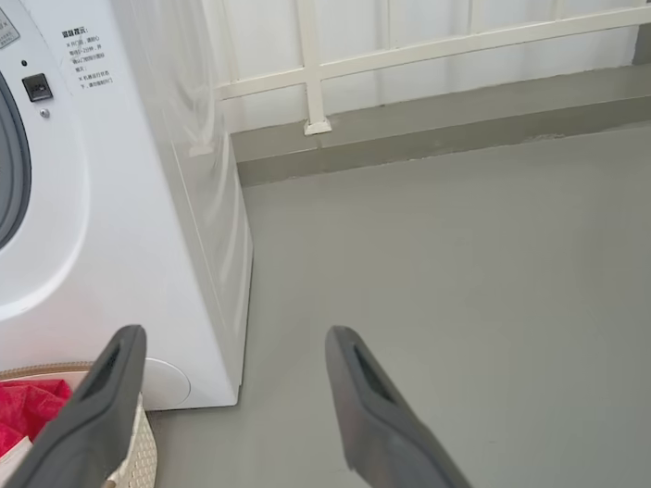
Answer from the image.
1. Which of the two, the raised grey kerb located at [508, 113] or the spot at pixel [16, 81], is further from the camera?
The raised grey kerb located at [508, 113].
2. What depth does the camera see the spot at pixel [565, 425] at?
58.9 cm.
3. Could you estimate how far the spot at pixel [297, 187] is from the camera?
116.5 cm.
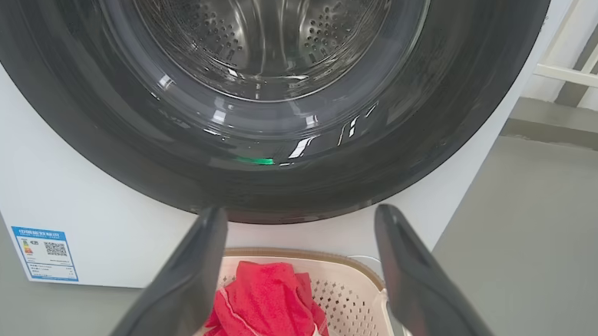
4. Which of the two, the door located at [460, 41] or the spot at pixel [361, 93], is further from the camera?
The spot at pixel [361, 93].
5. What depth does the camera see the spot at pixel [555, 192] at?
107.2 cm.
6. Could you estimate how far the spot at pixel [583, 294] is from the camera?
76.9 cm.
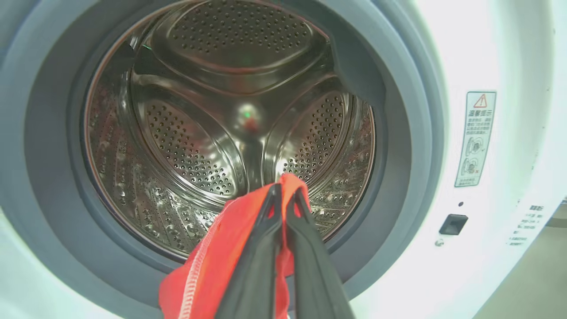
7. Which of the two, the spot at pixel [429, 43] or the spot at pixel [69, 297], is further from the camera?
The spot at pixel [69, 297].
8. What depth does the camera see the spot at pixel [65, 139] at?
16.8 cm.
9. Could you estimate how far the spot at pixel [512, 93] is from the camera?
13.7 cm.
